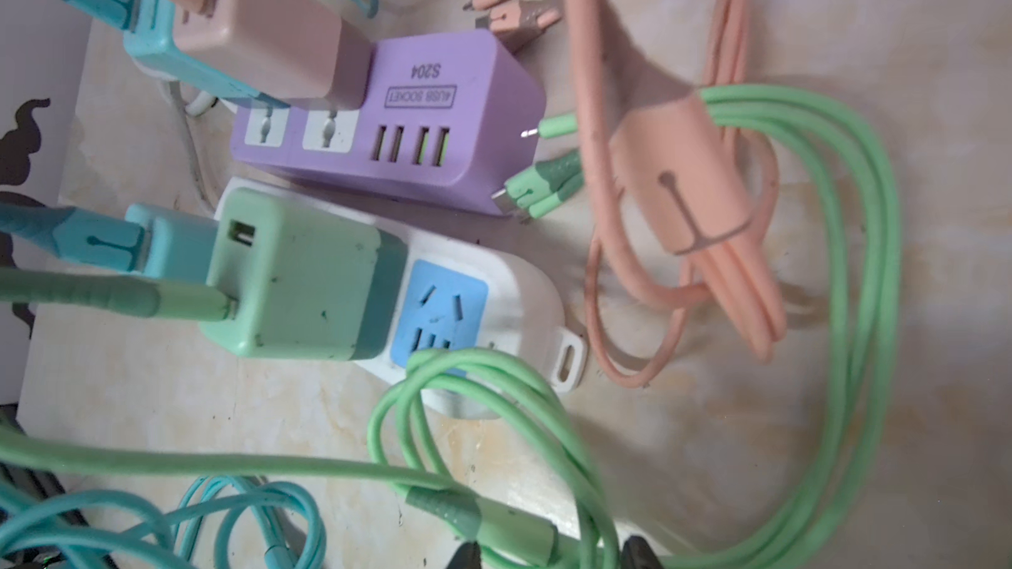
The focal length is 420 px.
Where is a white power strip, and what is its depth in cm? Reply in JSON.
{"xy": [523, 328], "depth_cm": 12.2}
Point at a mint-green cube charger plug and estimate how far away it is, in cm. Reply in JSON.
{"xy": [310, 270], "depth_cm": 11.6}
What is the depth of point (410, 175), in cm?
14.4
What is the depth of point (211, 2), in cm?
12.1
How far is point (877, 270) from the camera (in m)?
0.103
